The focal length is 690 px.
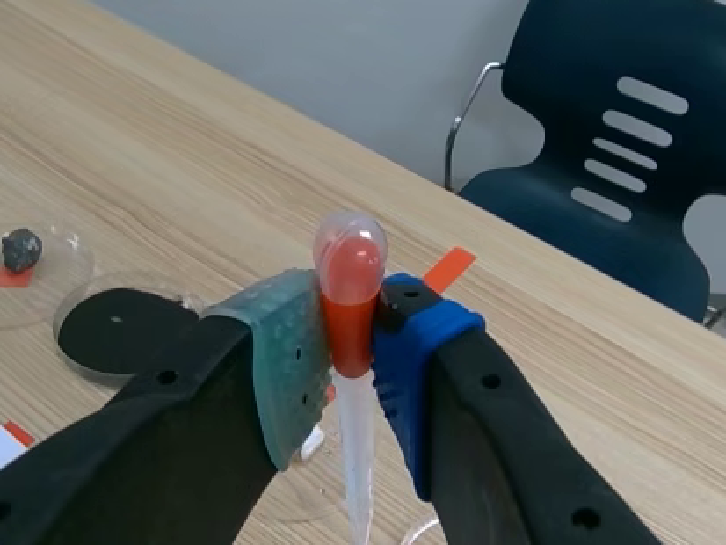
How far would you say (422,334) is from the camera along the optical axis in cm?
9.1

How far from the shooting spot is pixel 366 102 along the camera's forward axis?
122.7 cm

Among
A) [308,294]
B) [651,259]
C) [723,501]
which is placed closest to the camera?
[308,294]

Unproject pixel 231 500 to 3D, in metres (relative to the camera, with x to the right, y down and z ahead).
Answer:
(-0.017, 0.030, 0.091)

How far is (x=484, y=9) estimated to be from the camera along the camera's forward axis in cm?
110.2

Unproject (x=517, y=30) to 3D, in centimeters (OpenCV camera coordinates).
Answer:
(23.4, -36.6, 103.0)

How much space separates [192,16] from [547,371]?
2.990 ft

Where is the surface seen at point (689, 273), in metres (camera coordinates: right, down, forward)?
(0.521, 0.001, 1.058)

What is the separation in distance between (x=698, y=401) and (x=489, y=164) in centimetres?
88.5

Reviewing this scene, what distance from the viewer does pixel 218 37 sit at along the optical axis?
1.158 m

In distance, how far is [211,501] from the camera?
0.085 meters

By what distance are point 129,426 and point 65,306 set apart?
411 mm

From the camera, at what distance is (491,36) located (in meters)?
1.130

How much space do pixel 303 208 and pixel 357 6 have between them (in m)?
0.667

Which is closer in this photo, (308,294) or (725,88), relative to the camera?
(308,294)

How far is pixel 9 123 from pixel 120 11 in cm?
62.4

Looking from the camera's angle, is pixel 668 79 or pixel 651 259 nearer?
pixel 668 79

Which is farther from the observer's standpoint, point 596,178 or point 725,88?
point 596,178

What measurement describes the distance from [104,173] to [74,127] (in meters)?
0.069

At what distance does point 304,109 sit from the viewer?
1.247 meters

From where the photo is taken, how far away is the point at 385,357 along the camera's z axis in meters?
0.104

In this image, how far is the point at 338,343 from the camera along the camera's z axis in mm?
112

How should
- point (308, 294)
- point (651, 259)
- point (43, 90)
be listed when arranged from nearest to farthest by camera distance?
point (308, 294), point (43, 90), point (651, 259)
